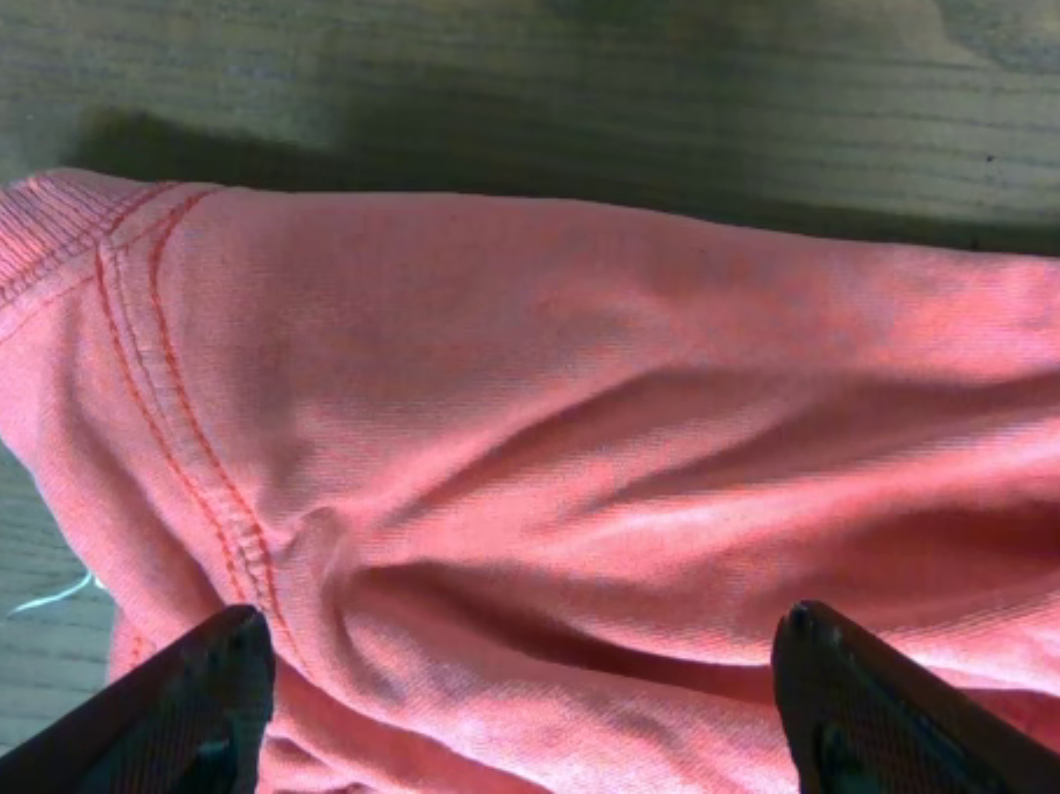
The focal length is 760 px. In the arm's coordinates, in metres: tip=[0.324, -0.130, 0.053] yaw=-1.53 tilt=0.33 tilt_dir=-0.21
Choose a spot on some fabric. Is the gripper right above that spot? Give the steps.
Fabric: at (512, 433)
Where the gripper would land: (499, 521)
Error right in the picture ≈ 0.002 m
Error up in the picture ≈ 0.017 m
Picture right, in the arm's axes = (cos(yaw), sin(yaw)) = (cos(-1.53), sin(-1.53)) = (0.041, -0.999)
Picture up, in the arm's axes = (-sin(yaw), cos(yaw)) = (0.999, 0.041)
Move = error right × picture right + error up × picture up = 0.002 × (0.041, -0.999) + 0.017 × (0.999, 0.041) = (0.017, -0.001) m
Goal = tip + move = (0.324, -0.130) + (0.017, -0.001) = (0.341, -0.131) m
Length of the move = √(0.017² + (-0.001)²) = 0.017 m
Lined up (within 0.02 m)? 0.017 < 0.02, so yes
